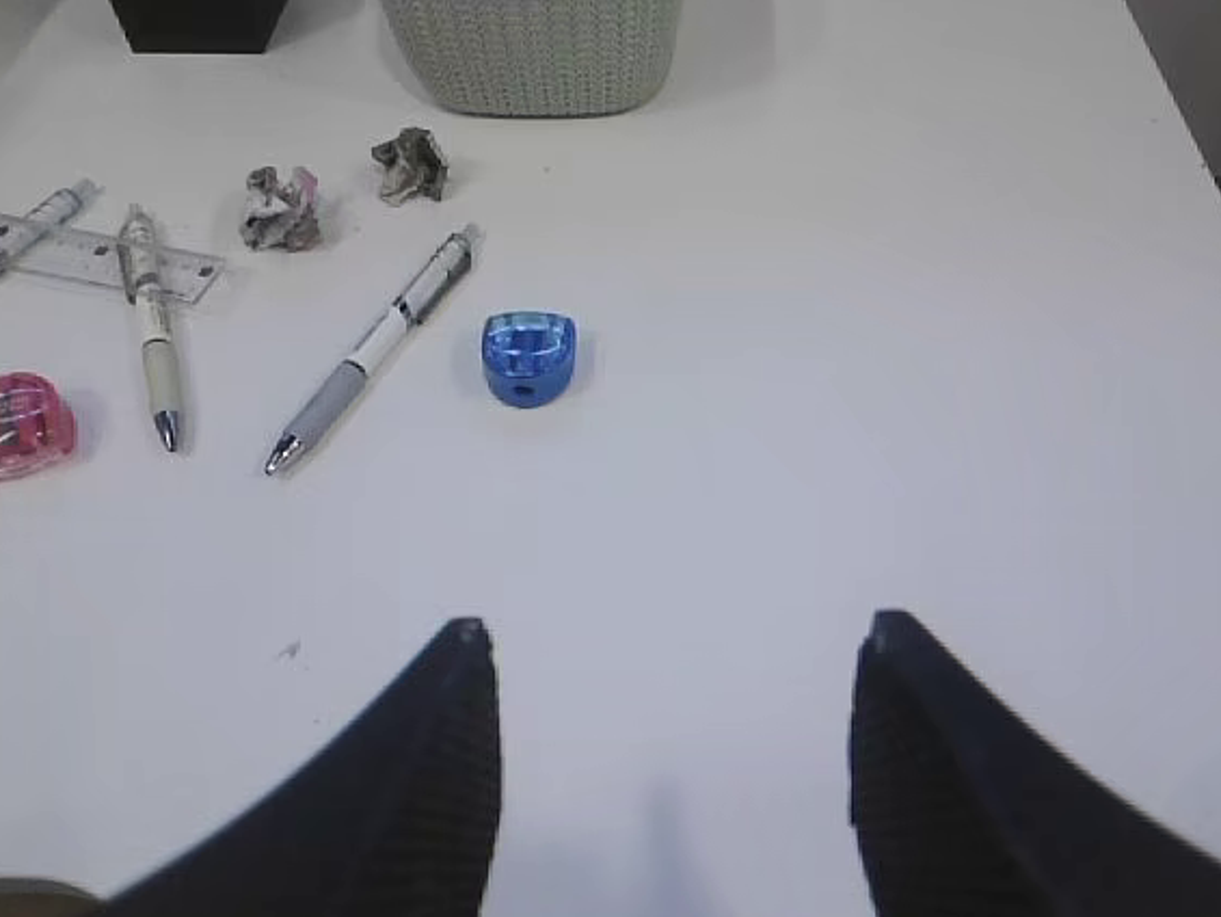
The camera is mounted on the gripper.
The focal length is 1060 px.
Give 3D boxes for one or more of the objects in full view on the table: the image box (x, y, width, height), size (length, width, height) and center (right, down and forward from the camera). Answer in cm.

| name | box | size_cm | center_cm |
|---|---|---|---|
| blue plastic container | [482, 311, 95, 98] | [3.8, 3.7, 1.7] | [-3.2, -4.0, 42.9] |

